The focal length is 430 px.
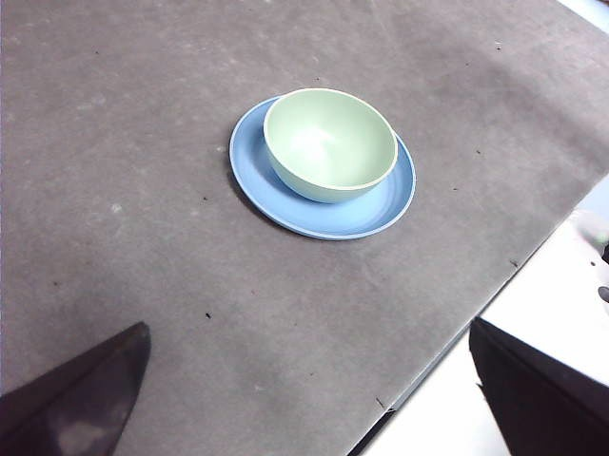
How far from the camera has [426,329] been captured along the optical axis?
1.302ft

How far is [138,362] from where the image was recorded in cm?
11.5

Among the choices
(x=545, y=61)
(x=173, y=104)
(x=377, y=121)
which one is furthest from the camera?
(x=545, y=61)

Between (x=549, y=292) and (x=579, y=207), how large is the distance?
0.485 feet

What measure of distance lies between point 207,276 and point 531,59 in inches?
24.96

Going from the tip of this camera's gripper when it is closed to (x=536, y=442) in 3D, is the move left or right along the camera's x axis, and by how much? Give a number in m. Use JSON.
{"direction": "right", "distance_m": 0.047}

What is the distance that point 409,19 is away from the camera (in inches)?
27.27

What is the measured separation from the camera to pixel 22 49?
1.592ft

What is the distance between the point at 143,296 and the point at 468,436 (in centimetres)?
29.0

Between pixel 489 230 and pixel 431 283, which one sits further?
pixel 489 230

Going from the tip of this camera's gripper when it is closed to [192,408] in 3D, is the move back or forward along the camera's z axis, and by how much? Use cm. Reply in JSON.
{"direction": "forward", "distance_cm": 19.9}

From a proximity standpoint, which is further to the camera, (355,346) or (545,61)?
(545,61)

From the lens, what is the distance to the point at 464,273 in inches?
17.33

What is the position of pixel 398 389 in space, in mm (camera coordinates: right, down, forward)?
(72, 135, 361)

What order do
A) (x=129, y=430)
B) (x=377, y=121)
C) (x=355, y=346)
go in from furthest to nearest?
(x=377, y=121), (x=355, y=346), (x=129, y=430)

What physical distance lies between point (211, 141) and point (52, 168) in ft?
0.502

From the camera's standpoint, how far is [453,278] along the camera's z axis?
0.434 meters

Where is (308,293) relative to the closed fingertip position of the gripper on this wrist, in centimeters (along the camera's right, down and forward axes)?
(-0.4, 2.9, 26.9)

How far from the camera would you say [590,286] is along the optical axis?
462 millimetres

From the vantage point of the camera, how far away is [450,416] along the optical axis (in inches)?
14.14

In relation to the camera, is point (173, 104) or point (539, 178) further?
point (539, 178)

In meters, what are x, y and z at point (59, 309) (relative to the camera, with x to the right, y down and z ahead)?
(-0.198, 0.064, 0.342)

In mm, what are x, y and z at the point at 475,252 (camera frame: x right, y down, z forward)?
(173, 25, 458)

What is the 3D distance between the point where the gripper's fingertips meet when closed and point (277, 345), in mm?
248

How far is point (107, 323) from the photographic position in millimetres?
343

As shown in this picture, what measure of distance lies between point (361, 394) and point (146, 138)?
0.329 metres

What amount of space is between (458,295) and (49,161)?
0.414 meters
